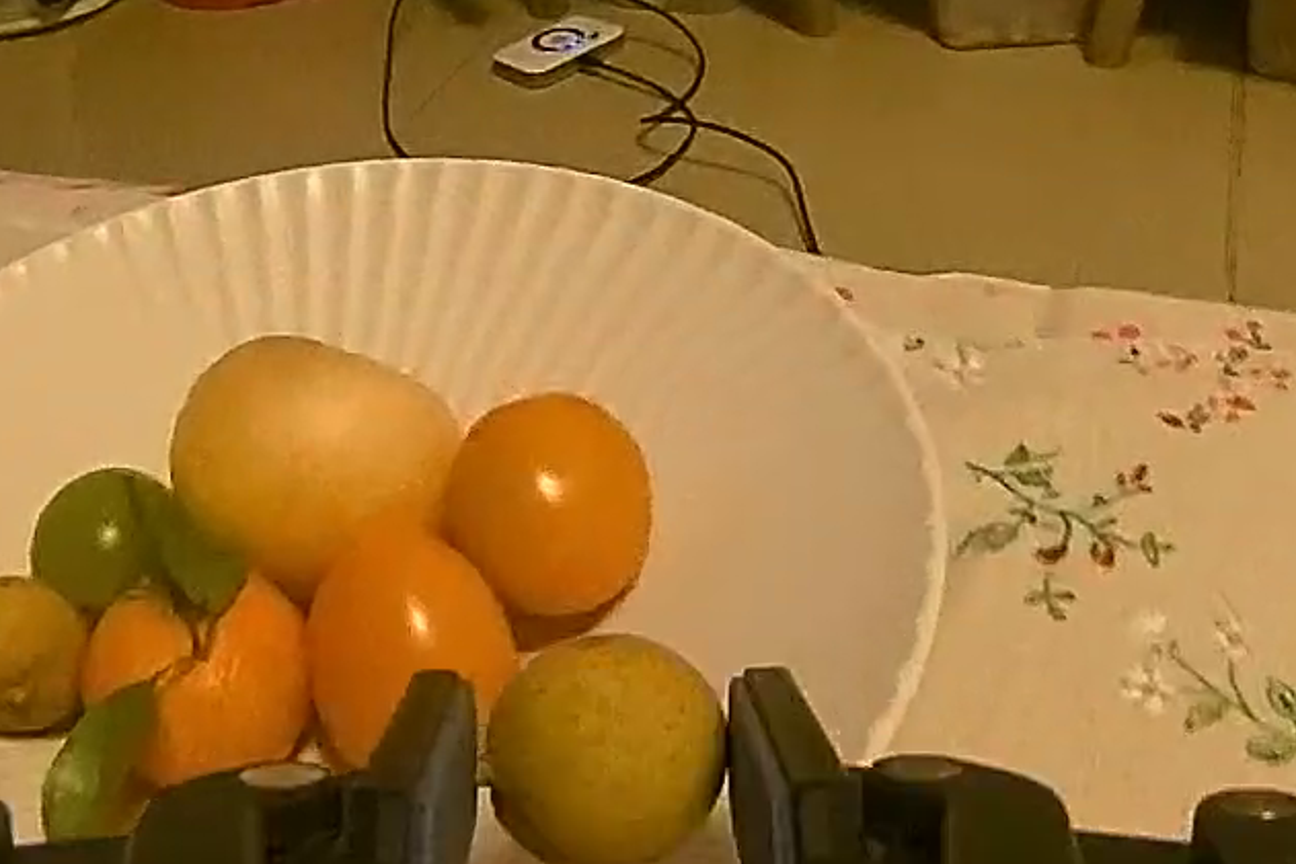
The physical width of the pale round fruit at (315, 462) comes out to 1.9 inches.
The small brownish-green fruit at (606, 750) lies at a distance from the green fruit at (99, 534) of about 5.5 inches.
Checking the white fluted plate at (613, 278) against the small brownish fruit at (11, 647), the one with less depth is the small brownish fruit.
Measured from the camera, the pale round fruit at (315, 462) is 9.6 inches away.
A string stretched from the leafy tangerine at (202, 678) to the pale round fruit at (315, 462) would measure 1.6 inches.
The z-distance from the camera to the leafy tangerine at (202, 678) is 8.8 inches.
